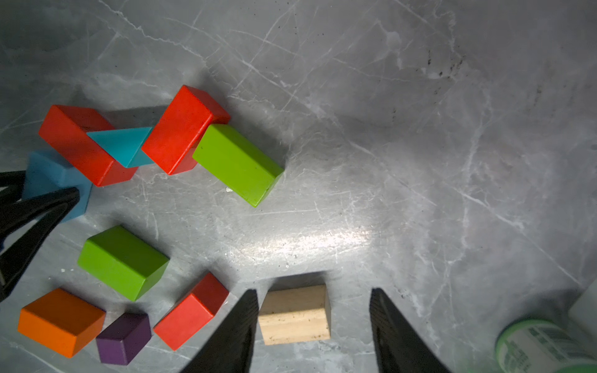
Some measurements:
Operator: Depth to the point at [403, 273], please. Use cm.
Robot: 19.2 centimetres from the camera.
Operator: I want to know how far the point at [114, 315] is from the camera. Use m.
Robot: Maybe 0.235 metres.
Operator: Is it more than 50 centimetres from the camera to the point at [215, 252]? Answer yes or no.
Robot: No.
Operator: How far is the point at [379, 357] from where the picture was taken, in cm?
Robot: That's 7.4 centimetres.
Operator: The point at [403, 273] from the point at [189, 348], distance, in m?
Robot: I get 0.244 metres.
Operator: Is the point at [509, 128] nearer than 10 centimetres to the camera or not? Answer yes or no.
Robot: No.
